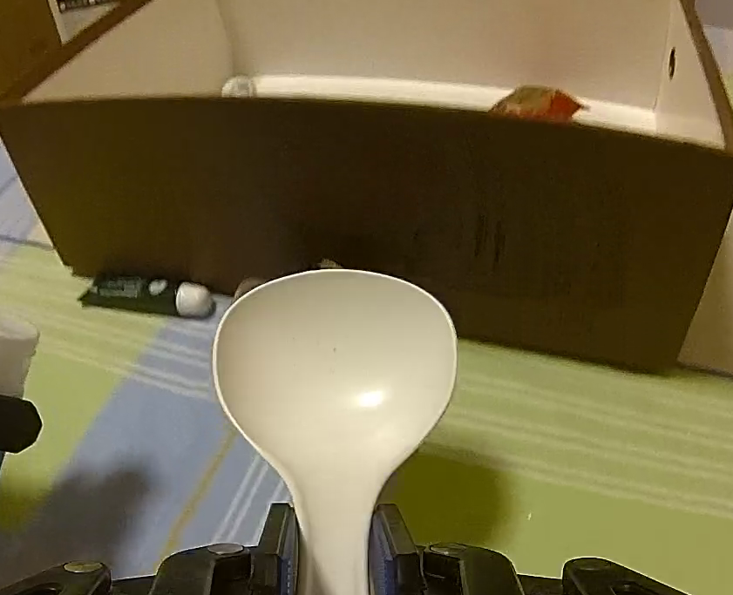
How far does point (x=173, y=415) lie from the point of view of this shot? Roughly 11 inches
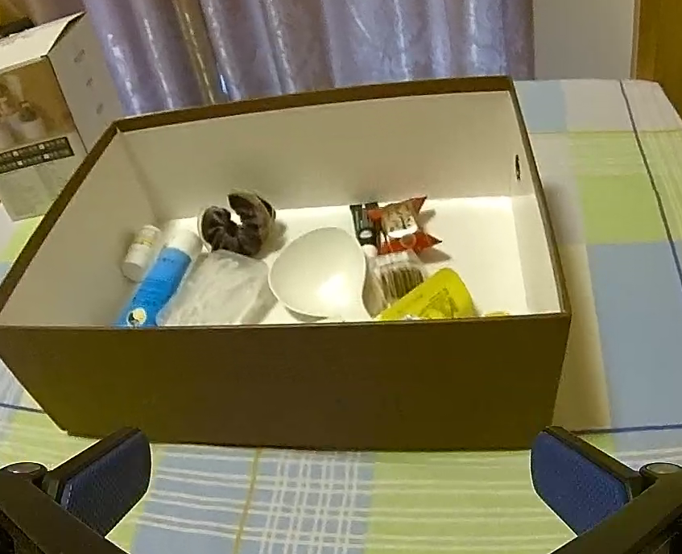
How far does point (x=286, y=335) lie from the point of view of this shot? Roughly 11 inches
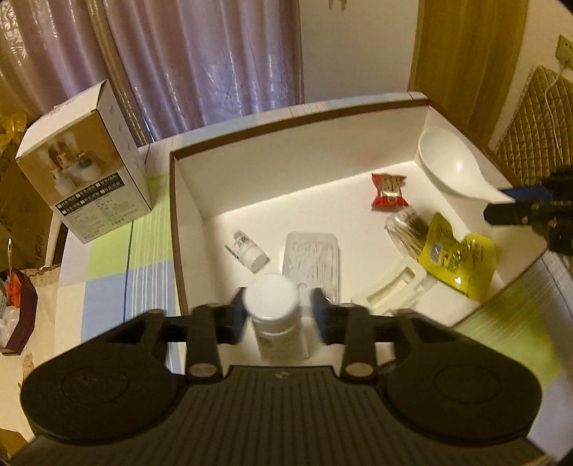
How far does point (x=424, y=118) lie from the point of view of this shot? Roughly 12 inches
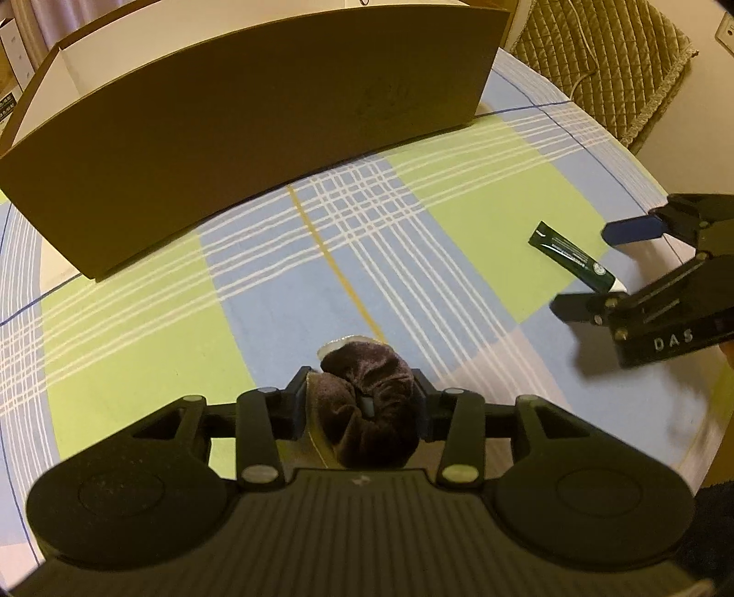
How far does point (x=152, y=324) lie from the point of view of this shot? Roughly 7 inches
